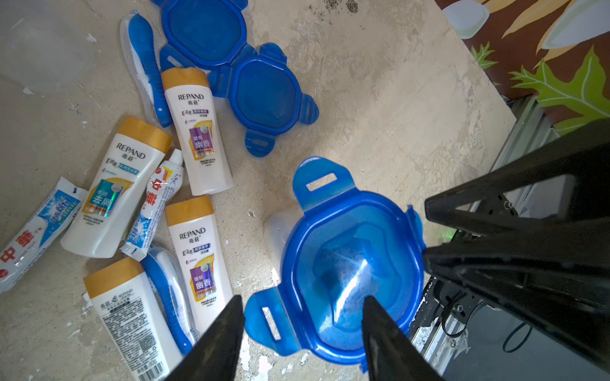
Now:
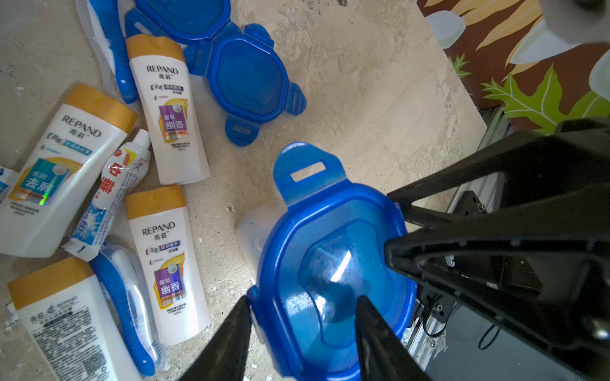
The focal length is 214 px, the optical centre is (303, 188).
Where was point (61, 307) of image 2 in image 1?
[121, 297]
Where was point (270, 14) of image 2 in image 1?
[283, 31]
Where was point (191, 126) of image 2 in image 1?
[216, 143]
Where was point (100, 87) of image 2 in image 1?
[142, 115]
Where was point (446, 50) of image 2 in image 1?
[468, 41]
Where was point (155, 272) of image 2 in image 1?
[191, 270]
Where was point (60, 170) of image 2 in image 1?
[116, 188]
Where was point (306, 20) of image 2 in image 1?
[317, 32]
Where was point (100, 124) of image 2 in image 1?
[144, 148]
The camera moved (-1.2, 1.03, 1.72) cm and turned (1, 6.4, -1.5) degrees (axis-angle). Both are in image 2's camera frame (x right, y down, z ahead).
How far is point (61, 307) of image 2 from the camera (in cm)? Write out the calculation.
Match in image 1: (121, 297)
Lens distortion: small, but non-square pixels can throw off triangulation
Estimated depth ≈ 14.7 cm
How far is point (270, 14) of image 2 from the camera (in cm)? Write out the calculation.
Match in image 1: (283, 31)
Lens distortion: small, but non-square pixels can throw off triangulation
Estimated depth ≈ 24.9 cm
